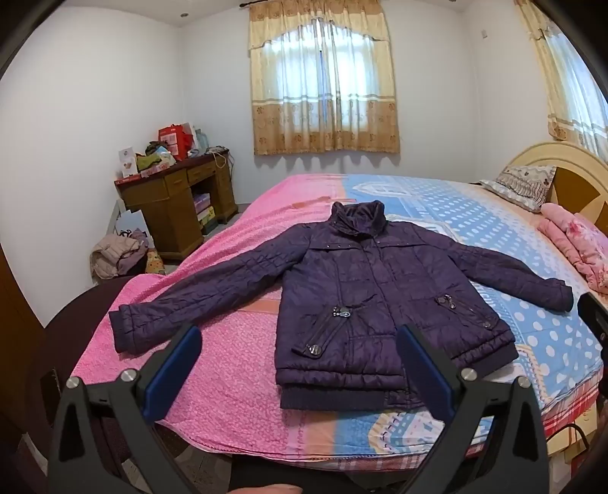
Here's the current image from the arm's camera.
From the camera's viewpoint, is the purple jacket near (x=379, y=289) closer in than the hem near (x=334, y=399)? Reply YES or NO.

NO

When you look at this photo, can you tell me which of the two, pixel (x=344, y=143) or pixel (x=261, y=436), is positioned farther away from the camera that took it?

pixel (x=344, y=143)

The purple jacket near (x=379, y=289) to the hem near (x=334, y=399), how far? Answer in centimeters.

24.2cm

distance pixel (x=455, y=267) and pixel (x=341, y=298)
Answer in centimeters.

29.9cm

